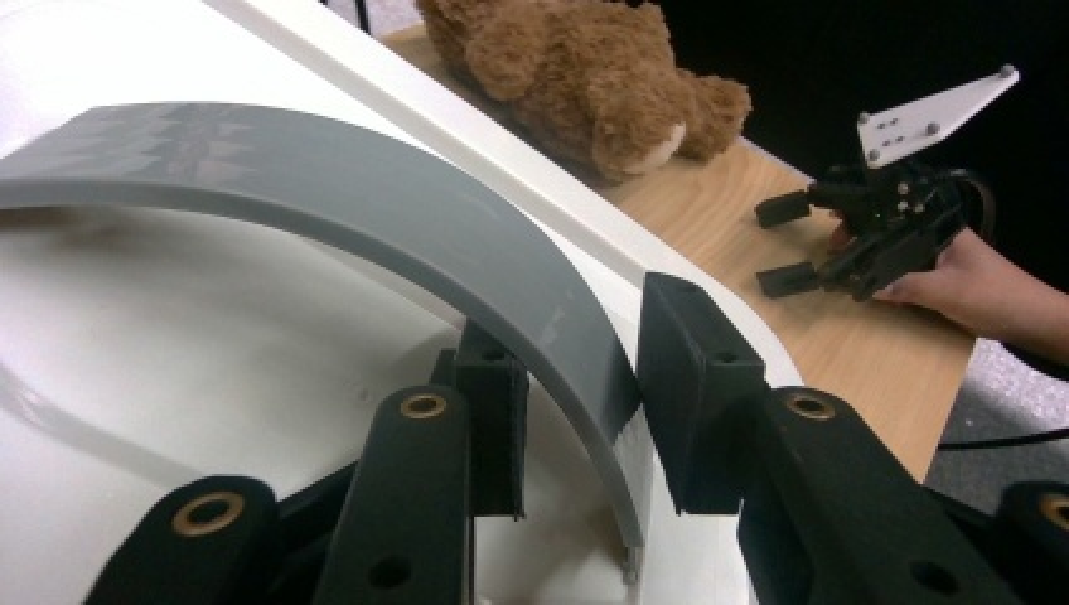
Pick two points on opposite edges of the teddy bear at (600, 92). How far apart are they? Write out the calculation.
Physical size: about 23.3 cm
Endpoints: (480, 92), (747, 92)
Apparent size = 747 - 480 = 267 px
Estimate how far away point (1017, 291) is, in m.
0.38
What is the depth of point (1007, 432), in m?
1.21
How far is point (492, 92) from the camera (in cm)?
42.7
